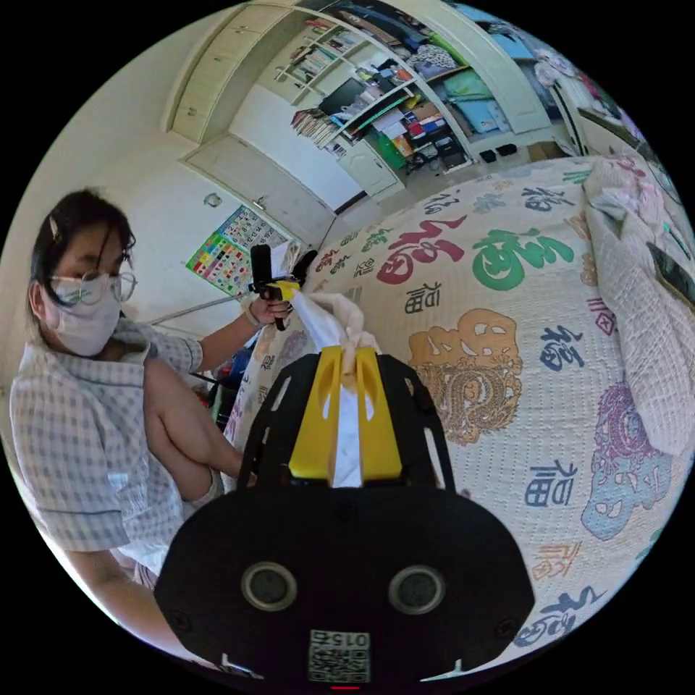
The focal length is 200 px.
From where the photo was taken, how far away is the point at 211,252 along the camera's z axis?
146.4 cm

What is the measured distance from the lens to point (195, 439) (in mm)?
348

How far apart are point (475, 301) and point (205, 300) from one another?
6.181 feet

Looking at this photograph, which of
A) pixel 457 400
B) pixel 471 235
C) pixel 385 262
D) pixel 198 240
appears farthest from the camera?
pixel 198 240

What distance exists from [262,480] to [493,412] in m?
0.223

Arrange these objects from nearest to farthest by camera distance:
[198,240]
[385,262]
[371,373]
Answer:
1. [371,373]
2. [385,262]
3. [198,240]

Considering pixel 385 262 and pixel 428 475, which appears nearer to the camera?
pixel 428 475

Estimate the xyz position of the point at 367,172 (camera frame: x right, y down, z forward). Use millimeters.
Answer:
(168, -1616, 1416)

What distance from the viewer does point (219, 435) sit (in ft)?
1.377

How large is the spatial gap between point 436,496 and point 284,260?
820 mm

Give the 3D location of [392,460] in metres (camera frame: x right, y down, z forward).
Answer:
(0.015, 0.036, 0.061)

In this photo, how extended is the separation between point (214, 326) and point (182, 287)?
445 mm

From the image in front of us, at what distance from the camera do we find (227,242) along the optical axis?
1.554 meters

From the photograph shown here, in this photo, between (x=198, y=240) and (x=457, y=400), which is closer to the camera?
(x=457, y=400)

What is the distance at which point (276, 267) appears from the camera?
727 mm

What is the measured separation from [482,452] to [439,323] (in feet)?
0.589

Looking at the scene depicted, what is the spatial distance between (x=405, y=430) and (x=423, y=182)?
202.1 cm

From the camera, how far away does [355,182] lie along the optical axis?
6.553ft

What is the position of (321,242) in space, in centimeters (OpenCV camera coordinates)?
(-34.0, -137.4, 232.8)

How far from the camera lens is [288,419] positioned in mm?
74

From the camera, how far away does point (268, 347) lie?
2.313 ft

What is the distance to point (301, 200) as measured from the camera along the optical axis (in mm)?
2109

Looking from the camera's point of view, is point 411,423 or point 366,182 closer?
point 411,423
